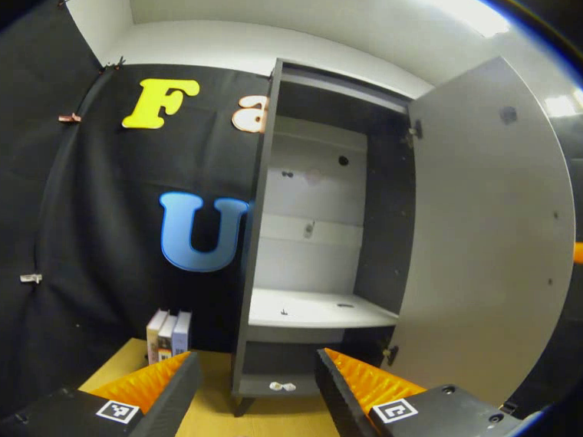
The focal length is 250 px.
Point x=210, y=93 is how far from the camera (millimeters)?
About 871 mm from the camera.
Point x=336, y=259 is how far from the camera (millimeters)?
About 740 mm from the camera.
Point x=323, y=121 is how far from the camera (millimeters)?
About 743 mm from the camera.
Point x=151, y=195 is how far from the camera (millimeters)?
About 745 mm from the camera.
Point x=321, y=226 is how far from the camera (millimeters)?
About 726 mm from the camera.
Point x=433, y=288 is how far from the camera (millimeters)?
About 403 mm from the camera.
